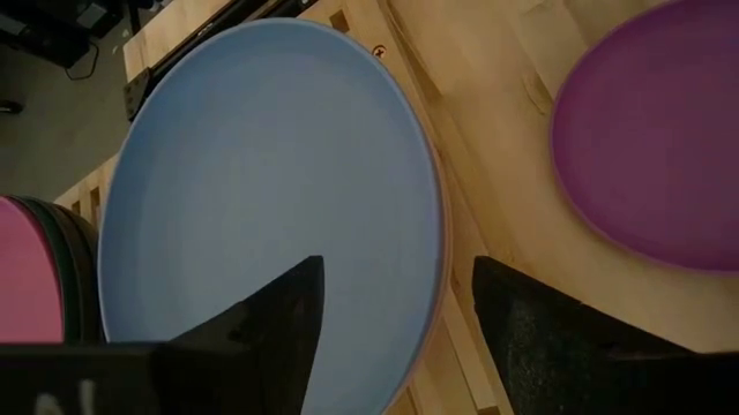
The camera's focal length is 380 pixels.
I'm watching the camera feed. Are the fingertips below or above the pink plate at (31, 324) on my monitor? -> above
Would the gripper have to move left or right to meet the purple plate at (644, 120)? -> right
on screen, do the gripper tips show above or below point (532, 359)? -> above
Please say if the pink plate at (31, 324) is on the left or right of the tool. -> left
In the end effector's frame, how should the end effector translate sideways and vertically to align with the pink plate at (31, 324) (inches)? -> left 8.6 inches; down 3.5 inches
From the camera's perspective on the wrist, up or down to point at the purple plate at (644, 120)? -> up
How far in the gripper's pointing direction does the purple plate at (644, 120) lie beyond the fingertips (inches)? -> about 7.5 inches
